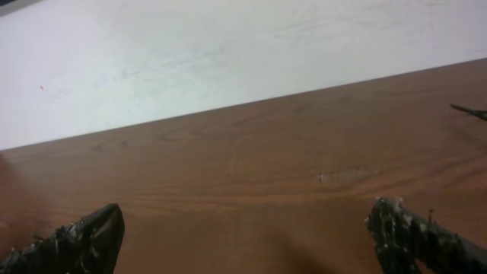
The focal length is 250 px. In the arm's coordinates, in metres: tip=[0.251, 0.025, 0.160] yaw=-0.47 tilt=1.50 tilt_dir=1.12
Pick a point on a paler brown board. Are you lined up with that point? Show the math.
Paler brown board: pixel (244, 183)
Where the gripper would land if lowered vertically: below the picture
Gap right in the picture: about -0.043 m
Gap up in the picture: about 0.227 m
Picture right, in the arm's axes = (cos(yaw), sin(yaw)) = (cos(-0.47), sin(-0.47)) = (0.892, -0.453)
Picture up, in the arm's axes = (-sin(yaw), cos(yaw)) = (0.453, 0.892)
Move = gap right * picture right + gap up * picture up = -0.043 * (0.892, -0.453) + 0.227 * (0.453, 0.892) = (0.064, 0.222) m
New position = tip + move = (0.251, 0.025) + (0.064, 0.222) = (0.315, 0.247) m
Length of the move = sqrt(0.064^2 + 0.222^2) = 0.231 m
Lined up (within 0.02 m)? 0.231 >= 0.02, so no
